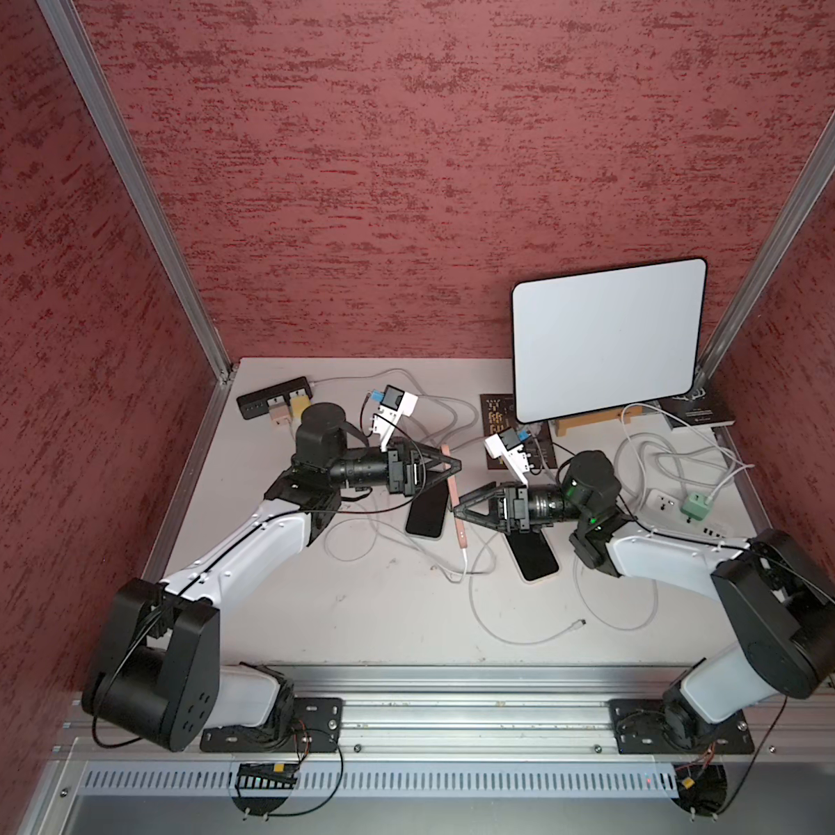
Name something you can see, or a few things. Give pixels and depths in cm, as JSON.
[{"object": "white power strip", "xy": [657, 506], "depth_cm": 96.6}, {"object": "aluminium rail frame", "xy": [821, 762], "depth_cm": 77.5}, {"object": "wooden tablet stand", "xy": [561, 426], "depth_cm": 107.4}, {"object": "white cables right side", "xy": [653, 438], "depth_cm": 111.2}, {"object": "white tablet panel", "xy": [609, 339], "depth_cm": 105.9}, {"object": "black booklet right corner", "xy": [701, 408], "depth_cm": 114.2}]
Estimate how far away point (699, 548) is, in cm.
54.5
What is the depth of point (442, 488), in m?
1.013
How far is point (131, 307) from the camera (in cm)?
91.4
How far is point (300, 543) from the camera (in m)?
0.602
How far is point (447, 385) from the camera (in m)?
1.232
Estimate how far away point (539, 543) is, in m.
0.937
